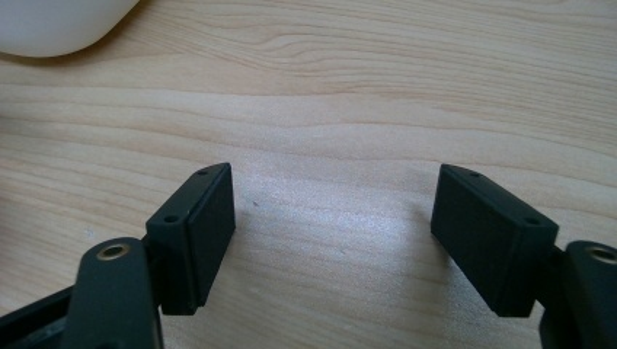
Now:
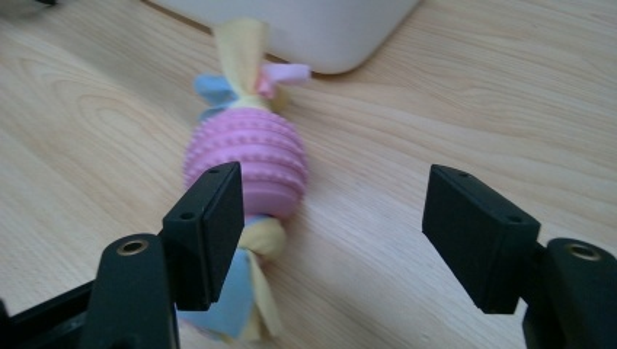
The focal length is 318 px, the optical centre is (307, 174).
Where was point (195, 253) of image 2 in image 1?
on the gripper
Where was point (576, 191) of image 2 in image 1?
[423, 155]
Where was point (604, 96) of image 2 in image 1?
[446, 17]
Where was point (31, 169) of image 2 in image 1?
out of view
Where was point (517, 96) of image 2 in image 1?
[339, 36]
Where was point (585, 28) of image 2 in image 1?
out of view
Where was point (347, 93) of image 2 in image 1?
[88, 81]
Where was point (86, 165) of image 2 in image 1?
out of view
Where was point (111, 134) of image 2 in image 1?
out of view
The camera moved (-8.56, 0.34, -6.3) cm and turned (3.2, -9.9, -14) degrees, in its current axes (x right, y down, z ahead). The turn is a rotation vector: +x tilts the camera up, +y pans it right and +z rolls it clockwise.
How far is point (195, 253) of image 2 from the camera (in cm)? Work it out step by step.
Match in image 1: it moves with the camera, so can't triangulate
Depth ≈ 7.0 cm
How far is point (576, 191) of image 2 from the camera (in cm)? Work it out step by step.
Match in image 1: (423, 155)
Lens distortion: small
Corrected for the turn = (423, 155) rotated by (-3.2, 9.9, 14) degrees = (489, 210)
Parallax in x = 489 - 576 = -87 px
Pixels from centre = 489 - 307 = 182 px
Depth = (focal length · move right - pixels from centre · move ahead) / parallax = (318 · (-8.56) - 182 · (-6.3)) / (-87) = (-2722.08 - (-1146.6)) / (-87) = -1575.48 / (-87) = 18.1 cm
